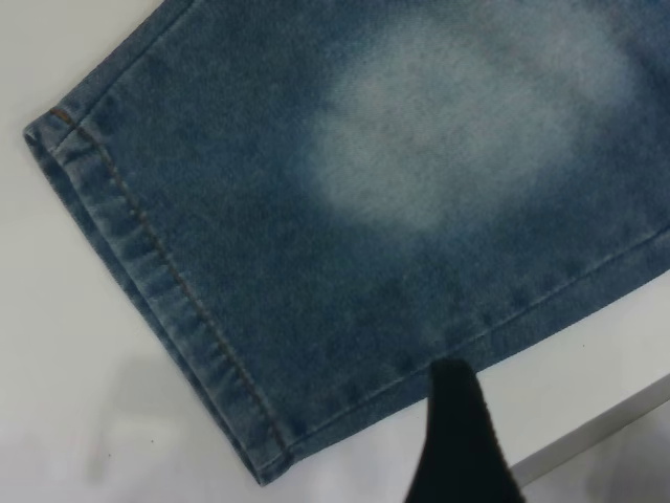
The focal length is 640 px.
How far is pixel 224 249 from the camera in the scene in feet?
0.854

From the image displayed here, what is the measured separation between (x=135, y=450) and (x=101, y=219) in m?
0.093

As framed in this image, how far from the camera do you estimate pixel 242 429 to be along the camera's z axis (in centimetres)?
25.8

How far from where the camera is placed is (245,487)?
0.857ft

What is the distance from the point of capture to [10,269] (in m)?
0.257

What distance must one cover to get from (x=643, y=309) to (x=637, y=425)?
0.164 feet

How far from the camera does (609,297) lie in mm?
270

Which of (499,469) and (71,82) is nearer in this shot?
(499,469)

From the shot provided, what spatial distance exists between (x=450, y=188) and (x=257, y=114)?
0.085 m

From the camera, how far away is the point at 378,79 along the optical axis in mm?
265

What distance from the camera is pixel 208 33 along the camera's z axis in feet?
0.859

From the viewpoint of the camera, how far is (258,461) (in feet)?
0.845

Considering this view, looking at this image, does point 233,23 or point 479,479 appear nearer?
point 479,479

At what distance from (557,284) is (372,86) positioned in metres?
0.112

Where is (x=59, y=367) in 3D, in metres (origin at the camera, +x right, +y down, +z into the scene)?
(-0.113, 0.043, 0.258)

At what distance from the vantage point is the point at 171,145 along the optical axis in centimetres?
26.0

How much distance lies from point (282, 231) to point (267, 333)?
0.139 feet

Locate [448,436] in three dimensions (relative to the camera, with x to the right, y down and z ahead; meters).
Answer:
(0.016, 0.026, 0.096)

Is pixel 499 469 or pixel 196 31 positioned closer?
pixel 499 469

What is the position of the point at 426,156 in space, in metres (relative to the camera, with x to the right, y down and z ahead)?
(0.035, -0.043, 0.266)
